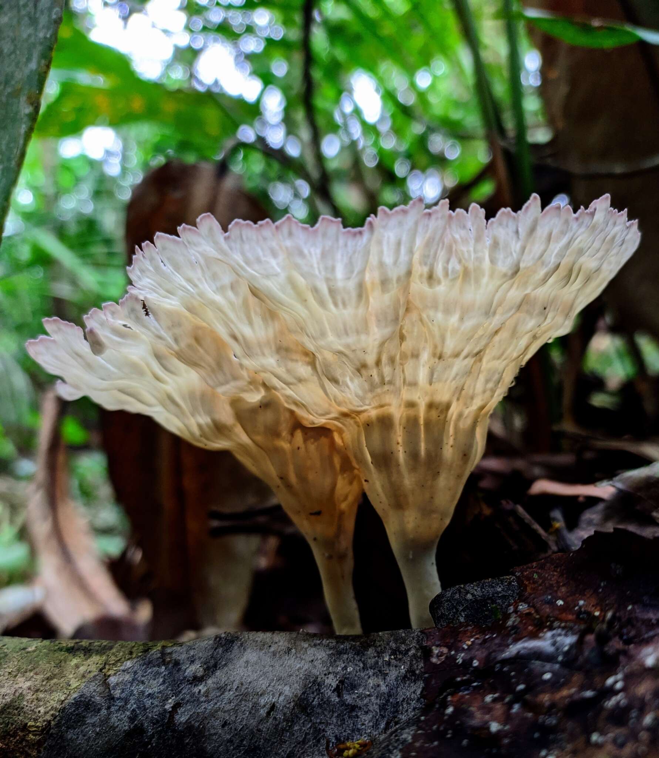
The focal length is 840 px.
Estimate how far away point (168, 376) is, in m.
0.106
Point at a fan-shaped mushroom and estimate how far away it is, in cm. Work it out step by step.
Position in the image: (416, 336)
Opposite edges: (310, 415), (606, 195)
Apparent span = √((606 − 310)² + (415 − 195)²) = 369 px
Physical span ≈ 4.2 cm
Distance from the camera = focal length × physical span / apparent span = 840 × 4.2 / 369 = 9.6 cm
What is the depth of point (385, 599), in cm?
12.2
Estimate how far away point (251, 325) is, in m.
0.096
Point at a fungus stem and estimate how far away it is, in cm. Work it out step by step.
Position in the image: (417, 575)
Opposite edges: (405, 535), (427, 627)
Apparent span = √((427 − 405)² + (627 − 535)²) = 95 px
Physical span ≈ 1.2 cm
Distance from the camera = focal length × physical span / apparent span = 840 × 1.2 / 95 = 10.6 cm
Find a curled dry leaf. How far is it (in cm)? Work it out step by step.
Position in the image: (67, 541)
Opposite edges: (44, 396), (88, 623)
Apparent span = √((88 − 44)² + (623 − 396)²) = 231 px
Physical span ≈ 5.6 cm
Distance from the camera = focal length × physical span / apparent span = 840 × 5.6 / 231 = 20.4 cm
